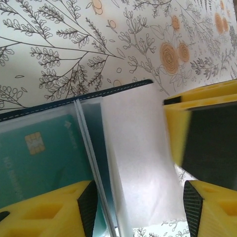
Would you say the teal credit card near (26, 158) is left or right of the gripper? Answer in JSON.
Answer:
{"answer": "left"}
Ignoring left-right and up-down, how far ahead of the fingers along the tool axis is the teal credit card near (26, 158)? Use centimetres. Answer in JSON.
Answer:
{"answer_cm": 1.3}
